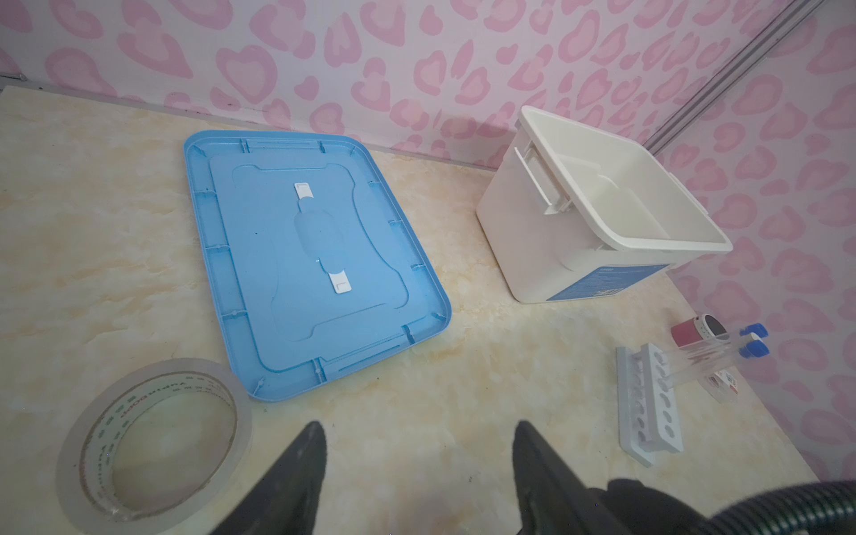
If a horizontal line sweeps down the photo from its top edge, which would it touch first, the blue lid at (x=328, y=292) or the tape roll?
the blue lid
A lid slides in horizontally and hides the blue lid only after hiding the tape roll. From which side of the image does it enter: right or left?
left
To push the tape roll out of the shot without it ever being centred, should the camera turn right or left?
right
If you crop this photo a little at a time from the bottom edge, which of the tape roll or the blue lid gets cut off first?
the tape roll
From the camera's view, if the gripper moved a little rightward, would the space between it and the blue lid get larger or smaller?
larger
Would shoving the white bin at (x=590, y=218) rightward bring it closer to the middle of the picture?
no
